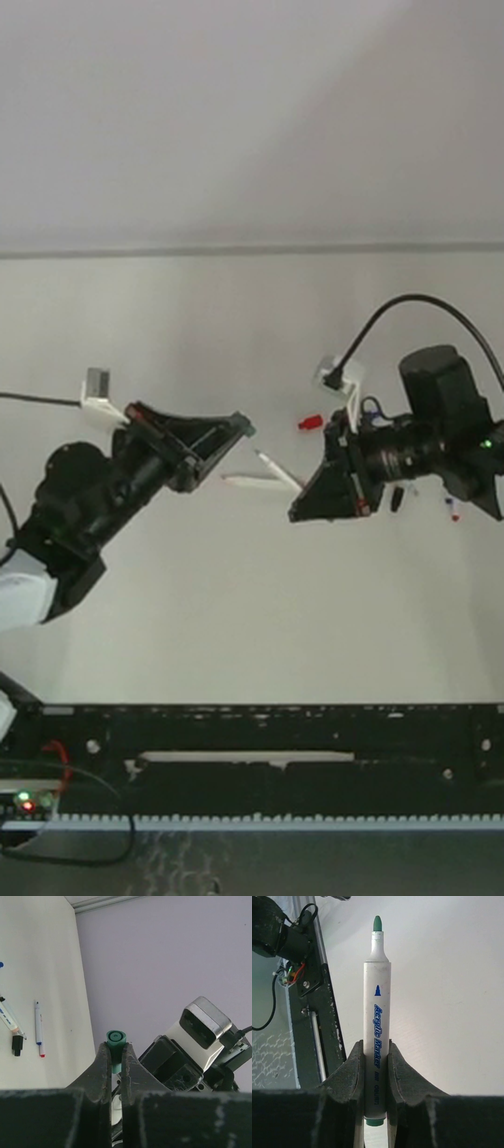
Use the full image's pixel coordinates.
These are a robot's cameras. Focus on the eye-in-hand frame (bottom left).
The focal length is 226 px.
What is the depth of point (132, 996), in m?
0.805
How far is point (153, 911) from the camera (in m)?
0.789
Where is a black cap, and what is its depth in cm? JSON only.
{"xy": [17, 1045], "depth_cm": 36.5}
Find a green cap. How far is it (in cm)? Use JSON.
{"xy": [116, 1037], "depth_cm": 13.7}
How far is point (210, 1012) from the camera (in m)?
0.212
